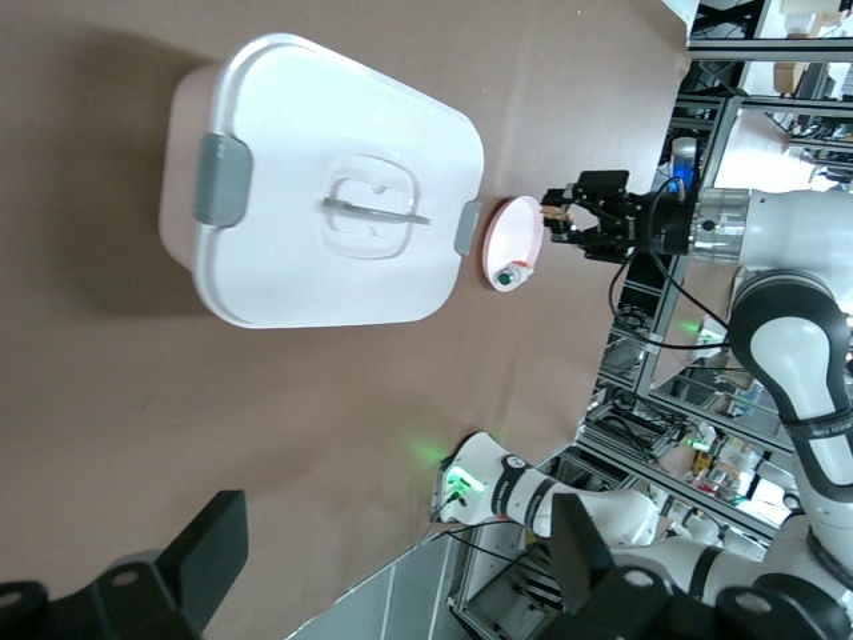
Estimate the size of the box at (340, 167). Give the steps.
Real span ≈ 23.7 cm
Opposite edges: (321, 326), (354, 62)
Span in the image = sqrt((354 - 321)^2 + (326 - 62)^2) = 266 px
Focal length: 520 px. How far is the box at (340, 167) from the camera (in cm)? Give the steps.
Depth = focal length * real span / span in the image = 520 * 23.7 / 266 = 46.3 cm
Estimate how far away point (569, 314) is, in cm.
131.9
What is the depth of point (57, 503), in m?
0.521
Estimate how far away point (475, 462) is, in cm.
108.6
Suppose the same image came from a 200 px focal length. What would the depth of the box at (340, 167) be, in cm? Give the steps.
Depth = focal length * real span / span in the image = 200 * 23.7 / 266 = 17.8 cm
